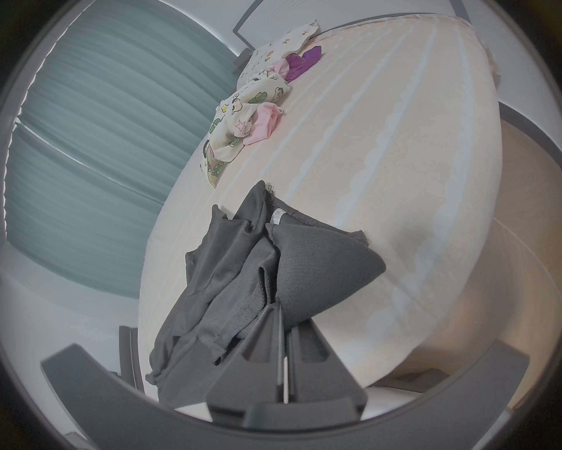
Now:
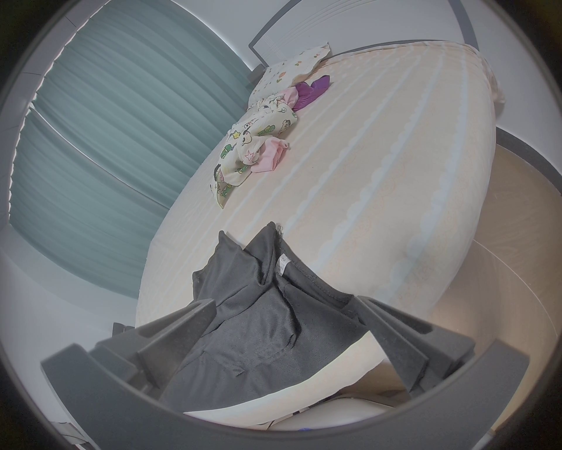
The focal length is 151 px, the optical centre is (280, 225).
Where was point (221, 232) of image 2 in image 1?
[214, 206]
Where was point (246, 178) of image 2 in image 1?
[238, 153]
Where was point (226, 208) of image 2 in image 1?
[219, 187]
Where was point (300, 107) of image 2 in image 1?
[292, 78]
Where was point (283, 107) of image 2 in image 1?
[274, 75]
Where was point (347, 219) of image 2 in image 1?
[365, 168]
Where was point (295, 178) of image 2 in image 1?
[294, 139]
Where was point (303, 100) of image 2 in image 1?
[294, 71]
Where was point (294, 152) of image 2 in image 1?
[290, 117]
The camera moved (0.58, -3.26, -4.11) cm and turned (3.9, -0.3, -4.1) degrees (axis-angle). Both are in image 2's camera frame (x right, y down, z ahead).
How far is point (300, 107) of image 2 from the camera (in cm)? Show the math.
Same point in image 1: (292, 78)
Lens distortion: too large to triangulate
Estimated depth ≈ 42.3 cm
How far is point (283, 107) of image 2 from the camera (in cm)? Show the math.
Same point in image 1: (274, 75)
Lens distortion: too large to triangulate
Estimated depth ≈ 32.9 cm
